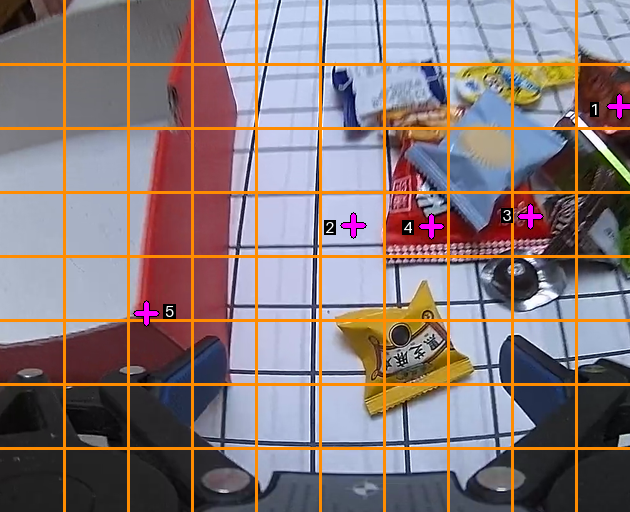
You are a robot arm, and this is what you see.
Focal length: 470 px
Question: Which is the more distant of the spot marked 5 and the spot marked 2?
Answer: spot marked 2

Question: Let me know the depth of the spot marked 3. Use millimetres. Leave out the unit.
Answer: 247

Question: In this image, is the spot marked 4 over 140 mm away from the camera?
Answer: yes

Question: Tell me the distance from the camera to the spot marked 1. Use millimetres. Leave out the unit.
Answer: 230

